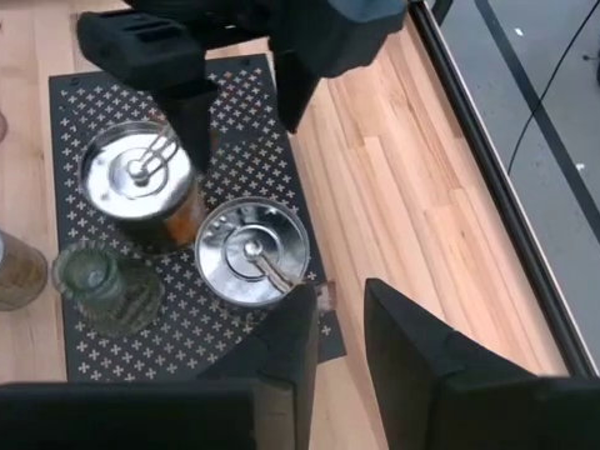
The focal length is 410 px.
- the point at x=509, y=269 camera depth: 53.2cm
- the point at x=313, y=276 depth: 35.6cm
- point-to-point distance the point at x=114, y=96–the point at x=544, y=59: 216.4cm
- depth gap the point at x=331, y=108 vs the point at x=114, y=96: 19.6cm
- camera depth of the point at x=420, y=110: 60.8cm
